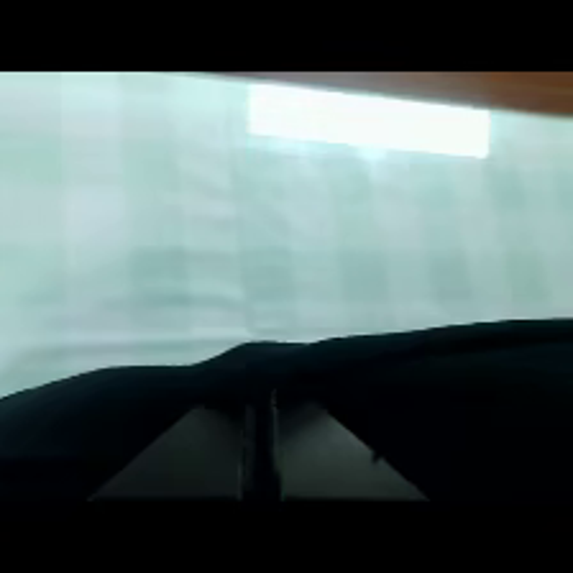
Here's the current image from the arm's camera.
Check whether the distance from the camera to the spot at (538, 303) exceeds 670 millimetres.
No.
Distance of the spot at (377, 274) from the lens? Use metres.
Around 0.456 metres.
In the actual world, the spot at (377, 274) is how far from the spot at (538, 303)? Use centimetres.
Around 14.7 centimetres.
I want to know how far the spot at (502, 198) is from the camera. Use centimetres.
Around 52.1 centimetres.
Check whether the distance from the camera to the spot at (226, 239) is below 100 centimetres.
Yes.
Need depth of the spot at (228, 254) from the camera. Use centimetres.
Around 42.1 centimetres.
